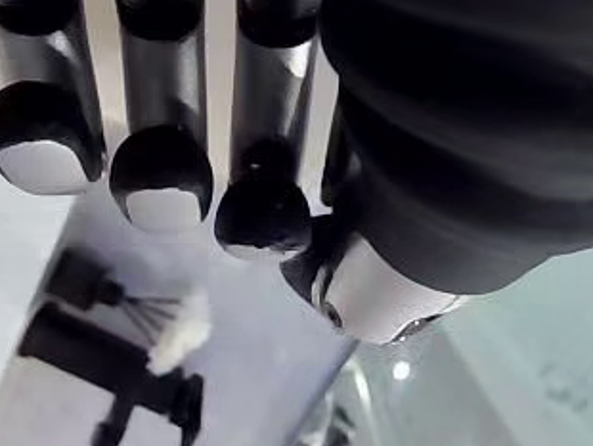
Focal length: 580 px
depth at the surface at (498, 157) - 7 centimeters.
lens-to-surface at (153, 94) distance - 11 centimeters.
straight-line distance the surface at (498, 157) to the surface at (387, 339) - 6 centimeters.
